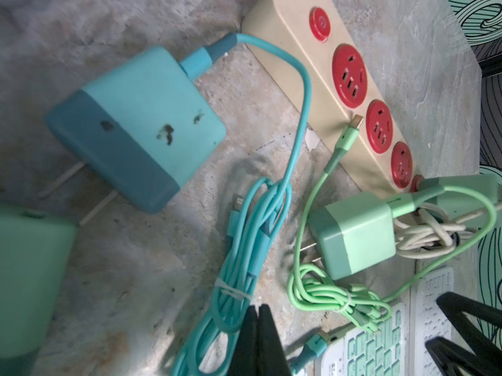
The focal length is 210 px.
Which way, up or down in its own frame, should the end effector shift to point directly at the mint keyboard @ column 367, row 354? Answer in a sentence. In the gripper's own frame, pointing straight at the mint keyboard @ column 367, row 354 requires the gripper to move down.
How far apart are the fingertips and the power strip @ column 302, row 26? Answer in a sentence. I'd put it at 13.7 centimetres.
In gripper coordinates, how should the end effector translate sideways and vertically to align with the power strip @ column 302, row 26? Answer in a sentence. Aligning the claw with the power strip @ column 302, row 26 in the tool frame takes 2.4 centimetres right and 11.1 centimetres up.
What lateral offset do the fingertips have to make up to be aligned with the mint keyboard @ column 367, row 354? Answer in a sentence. It's 10.1 centimetres right.
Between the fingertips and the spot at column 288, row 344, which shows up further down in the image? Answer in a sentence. The spot at column 288, row 344 is further down in the image.
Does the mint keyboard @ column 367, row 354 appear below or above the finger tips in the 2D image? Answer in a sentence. In the 2D image, the mint keyboard @ column 367, row 354 is below the finger tips.
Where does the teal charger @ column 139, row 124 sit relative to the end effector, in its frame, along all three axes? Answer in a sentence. That's 3.9 centimetres left, 7.5 centimetres up and 1.0 centimetres forward.
